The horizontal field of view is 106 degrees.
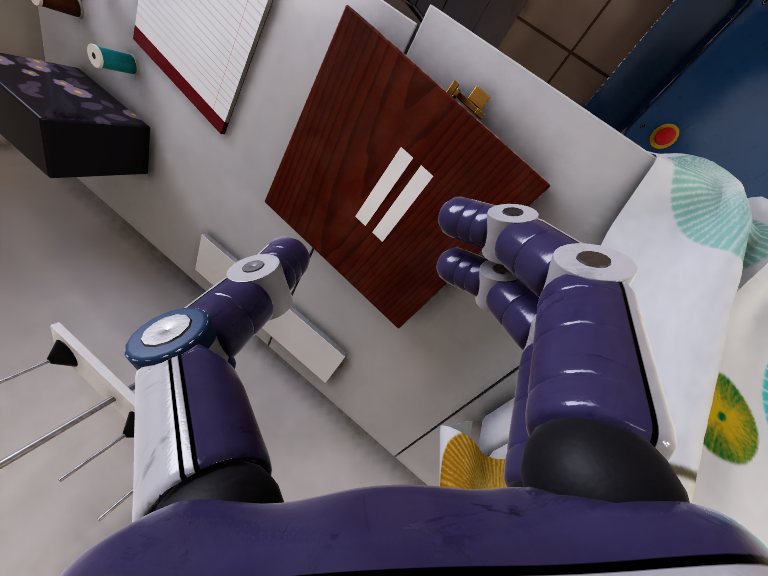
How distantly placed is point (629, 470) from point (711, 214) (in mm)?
373

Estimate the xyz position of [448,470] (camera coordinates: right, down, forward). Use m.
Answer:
(0.074, 0.208, 0.332)

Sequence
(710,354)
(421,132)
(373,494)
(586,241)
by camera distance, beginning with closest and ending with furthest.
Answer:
1. (373,494)
2. (710,354)
3. (421,132)
4. (586,241)

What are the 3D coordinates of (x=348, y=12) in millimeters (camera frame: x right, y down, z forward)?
(-35, -274, 290)

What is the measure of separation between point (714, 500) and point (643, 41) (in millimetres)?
864

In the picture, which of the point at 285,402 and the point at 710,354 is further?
the point at 285,402

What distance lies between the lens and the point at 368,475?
0.60 metres

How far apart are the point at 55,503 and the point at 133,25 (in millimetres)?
714

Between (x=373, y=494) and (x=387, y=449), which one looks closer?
(x=373, y=494)

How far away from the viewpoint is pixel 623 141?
0.943 ft

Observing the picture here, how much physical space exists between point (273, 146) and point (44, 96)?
0.37 meters

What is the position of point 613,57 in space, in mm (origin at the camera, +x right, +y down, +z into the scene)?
(624, -627, 792)

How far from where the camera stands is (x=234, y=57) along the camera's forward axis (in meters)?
0.41

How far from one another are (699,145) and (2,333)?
4.365 ft

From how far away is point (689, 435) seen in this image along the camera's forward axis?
18.6 cm

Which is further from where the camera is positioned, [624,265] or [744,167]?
[744,167]

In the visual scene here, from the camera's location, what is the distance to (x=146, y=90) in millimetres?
516

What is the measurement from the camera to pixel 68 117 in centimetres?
45.0

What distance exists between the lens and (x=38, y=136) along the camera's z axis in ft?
1.44

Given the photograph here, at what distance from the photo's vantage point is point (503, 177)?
0.29 metres

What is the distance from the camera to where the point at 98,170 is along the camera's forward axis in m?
0.52

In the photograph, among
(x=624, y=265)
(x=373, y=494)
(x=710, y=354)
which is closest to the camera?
(x=373, y=494)

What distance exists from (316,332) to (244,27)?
0.47 m
